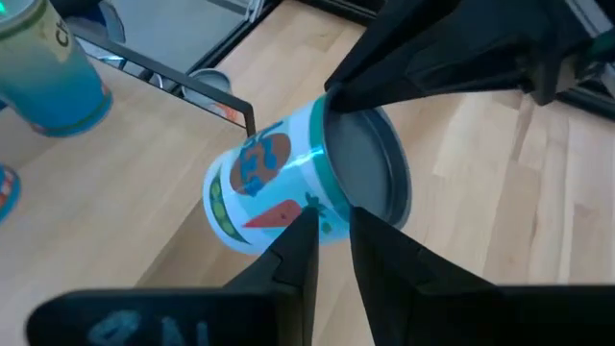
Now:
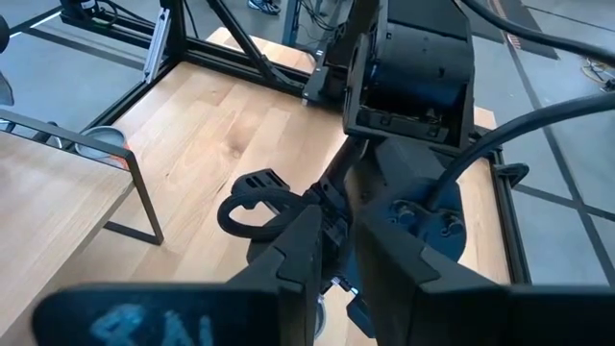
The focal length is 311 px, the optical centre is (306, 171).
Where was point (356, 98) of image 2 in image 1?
moved
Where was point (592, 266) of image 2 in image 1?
out of view
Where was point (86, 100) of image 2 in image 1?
[184, 40]
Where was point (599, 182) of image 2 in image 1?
out of view
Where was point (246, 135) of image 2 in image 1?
hidden
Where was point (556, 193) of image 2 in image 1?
out of view
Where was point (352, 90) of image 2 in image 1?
moved
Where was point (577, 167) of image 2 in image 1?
out of view
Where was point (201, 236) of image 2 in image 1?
hidden
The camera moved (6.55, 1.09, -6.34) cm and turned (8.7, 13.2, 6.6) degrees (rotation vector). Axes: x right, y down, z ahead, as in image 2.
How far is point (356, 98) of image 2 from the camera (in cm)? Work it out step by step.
Same point in image 1: it moved, so can't triangulate
Estimated depth ~ 18.9 cm
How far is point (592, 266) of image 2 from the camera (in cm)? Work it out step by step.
Same point in image 1: out of view, so can't triangulate
Estimated depth ~ 159.9 cm
